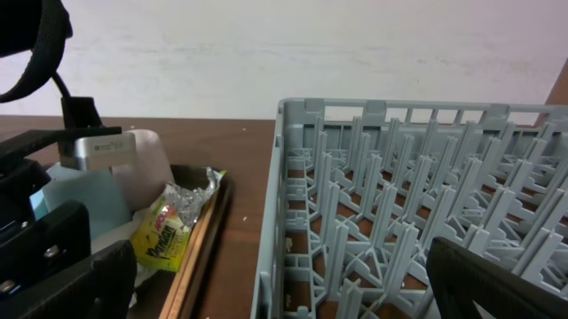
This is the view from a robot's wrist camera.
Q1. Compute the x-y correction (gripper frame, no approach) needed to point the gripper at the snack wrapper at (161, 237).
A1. 5 in left / 5 in down

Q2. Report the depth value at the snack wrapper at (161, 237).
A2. 12 in

